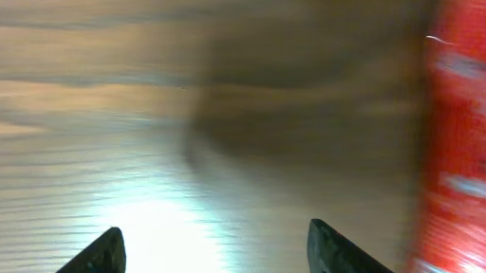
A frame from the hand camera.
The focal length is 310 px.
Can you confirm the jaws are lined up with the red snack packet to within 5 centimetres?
nope

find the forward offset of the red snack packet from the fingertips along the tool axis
around 3.2 centimetres

